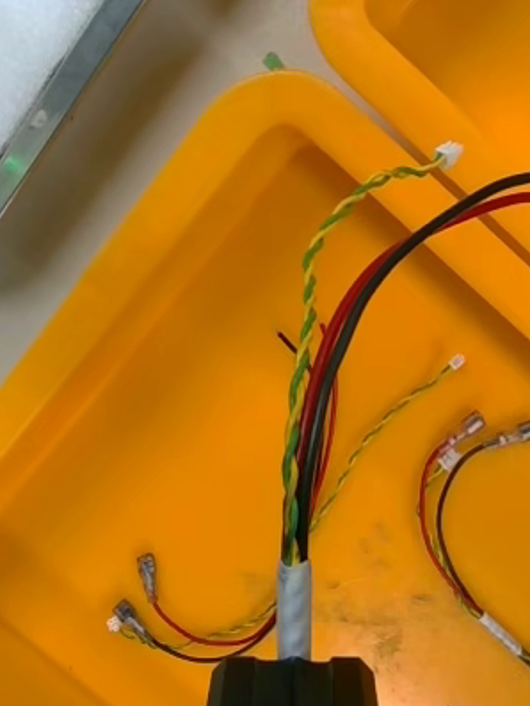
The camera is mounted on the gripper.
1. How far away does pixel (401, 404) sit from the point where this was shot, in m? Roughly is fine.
about 0.28 meters
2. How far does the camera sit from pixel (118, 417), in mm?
about 302 millimeters
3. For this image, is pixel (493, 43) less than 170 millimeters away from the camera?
no
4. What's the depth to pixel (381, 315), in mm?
about 269 millimeters
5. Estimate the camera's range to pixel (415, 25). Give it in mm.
about 240 millimeters
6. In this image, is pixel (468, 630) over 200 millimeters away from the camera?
yes
